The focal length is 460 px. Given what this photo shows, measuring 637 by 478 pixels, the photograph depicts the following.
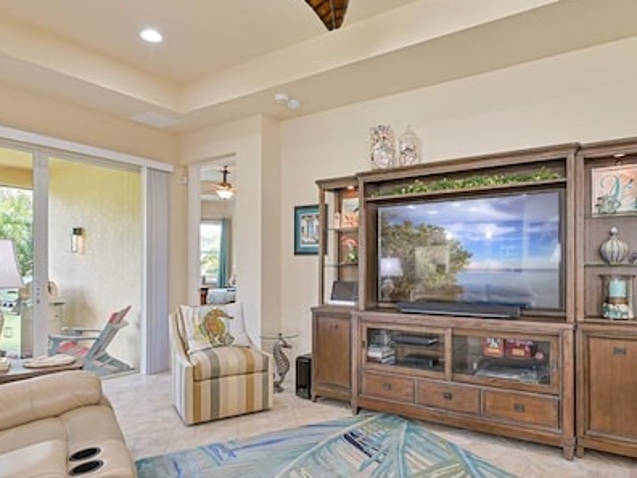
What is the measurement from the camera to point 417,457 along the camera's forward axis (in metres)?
2.76

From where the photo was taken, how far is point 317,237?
4.65 m

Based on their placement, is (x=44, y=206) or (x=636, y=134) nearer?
(x=636, y=134)

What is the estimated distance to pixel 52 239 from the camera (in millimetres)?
4726

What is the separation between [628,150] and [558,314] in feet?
3.74

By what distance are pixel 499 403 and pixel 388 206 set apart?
1.82 meters

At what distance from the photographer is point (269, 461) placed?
2.77 metres

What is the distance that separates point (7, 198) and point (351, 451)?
3901 millimetres

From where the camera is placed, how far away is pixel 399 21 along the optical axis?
340 cm

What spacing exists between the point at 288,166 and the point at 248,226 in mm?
771

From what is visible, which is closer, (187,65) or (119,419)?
(119,419)

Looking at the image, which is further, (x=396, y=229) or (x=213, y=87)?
(x=213, y=87)

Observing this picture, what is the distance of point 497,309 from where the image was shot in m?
3.13

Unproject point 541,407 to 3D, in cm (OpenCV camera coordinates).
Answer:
(147, 112, 283)

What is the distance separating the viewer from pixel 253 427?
135 inches

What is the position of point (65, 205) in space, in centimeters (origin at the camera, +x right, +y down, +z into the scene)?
(-258, -33, 492)

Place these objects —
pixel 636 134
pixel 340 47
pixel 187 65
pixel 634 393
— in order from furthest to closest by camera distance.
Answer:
pixel 187 65
pixel 340 47
pixel 636 134
pixel 634 393

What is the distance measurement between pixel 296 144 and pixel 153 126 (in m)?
1.72

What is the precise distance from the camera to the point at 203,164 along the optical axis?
18.6ft

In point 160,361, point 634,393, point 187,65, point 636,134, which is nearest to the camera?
point 634,393

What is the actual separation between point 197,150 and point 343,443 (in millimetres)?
3837

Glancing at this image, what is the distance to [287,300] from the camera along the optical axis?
16.1 ft

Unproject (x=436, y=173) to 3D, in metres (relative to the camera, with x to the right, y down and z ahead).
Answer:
(0.94, -0.51, 3.58)
